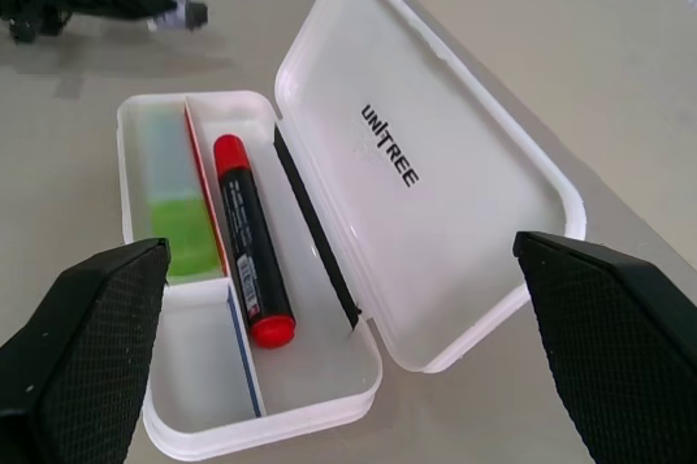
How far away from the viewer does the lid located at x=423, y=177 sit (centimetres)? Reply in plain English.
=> From the viewpoint of this photo, the lid located at x=423, y=177 is 19 centimetres away.
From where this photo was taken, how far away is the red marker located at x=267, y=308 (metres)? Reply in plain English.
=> From where the picture was taken, the red marker located at x=267, y=308 is about 0.19 metres away.
